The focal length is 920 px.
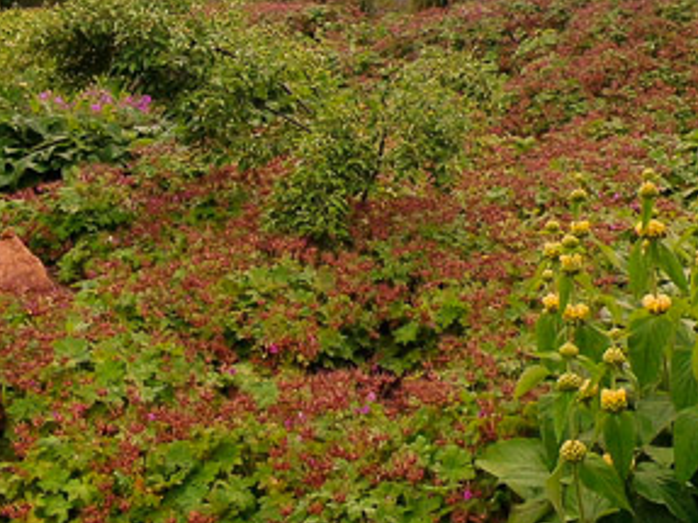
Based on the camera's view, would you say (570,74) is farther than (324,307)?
Yes

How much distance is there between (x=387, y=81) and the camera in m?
4.24

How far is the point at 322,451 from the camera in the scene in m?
2.38

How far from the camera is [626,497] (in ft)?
5.35

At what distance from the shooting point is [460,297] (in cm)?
310

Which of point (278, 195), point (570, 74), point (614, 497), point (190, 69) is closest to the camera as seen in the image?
point (614, 497)

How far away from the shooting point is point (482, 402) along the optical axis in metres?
2.40

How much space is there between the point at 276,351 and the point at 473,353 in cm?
64

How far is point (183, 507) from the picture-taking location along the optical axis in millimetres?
2294

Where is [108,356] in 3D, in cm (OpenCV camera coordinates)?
(-68, 26, 280)

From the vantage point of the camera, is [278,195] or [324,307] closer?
[324,307]

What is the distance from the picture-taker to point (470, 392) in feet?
8.12

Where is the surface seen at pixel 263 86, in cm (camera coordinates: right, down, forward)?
(-37, -77, 407)

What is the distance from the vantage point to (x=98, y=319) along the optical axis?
3083 mm

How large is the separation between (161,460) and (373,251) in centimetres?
141

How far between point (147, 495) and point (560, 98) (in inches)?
156

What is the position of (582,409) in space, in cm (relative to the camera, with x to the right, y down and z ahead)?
(44, 28, 174)

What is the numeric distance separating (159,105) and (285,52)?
113 centimetres

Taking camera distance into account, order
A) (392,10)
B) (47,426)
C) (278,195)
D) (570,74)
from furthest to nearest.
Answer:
(392,10) > (570,74) > (278,195) > (47,426)

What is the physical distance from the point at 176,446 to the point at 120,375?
402mm

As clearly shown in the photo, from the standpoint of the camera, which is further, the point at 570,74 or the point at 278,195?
the point at 570,74

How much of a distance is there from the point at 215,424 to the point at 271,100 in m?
2.05

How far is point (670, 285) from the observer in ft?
7.68
